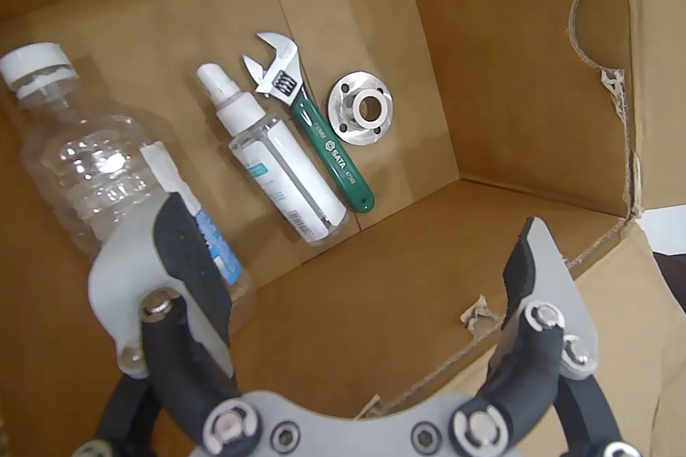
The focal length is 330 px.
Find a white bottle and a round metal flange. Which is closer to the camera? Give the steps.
White bottle: pixel (264, 146), depth ≈ 21.1 cm
Round metal flange: pixel (360, 100), depth ≈ 24.2 cm
Depths: 21.1 < 24.2
Closer to the camera: white bottle
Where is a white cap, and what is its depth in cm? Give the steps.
Pixel: (236, 108)
Edge pixels: (204, 63), (249, 126)
Size in pixels = sqrt((249 - 204)^2 + (126 - 63)^2) = 77 px
Physical size ≈ 4.5 cm
Distance from the camera = focal length * physical size / size in pixels = 330 * 4.5 / 77 = 19.3 cm
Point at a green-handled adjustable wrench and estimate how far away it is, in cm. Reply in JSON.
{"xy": [283, 80], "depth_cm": 22.0}
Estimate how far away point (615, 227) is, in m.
0.19
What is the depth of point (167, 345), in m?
0.07
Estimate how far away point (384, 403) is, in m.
0.15
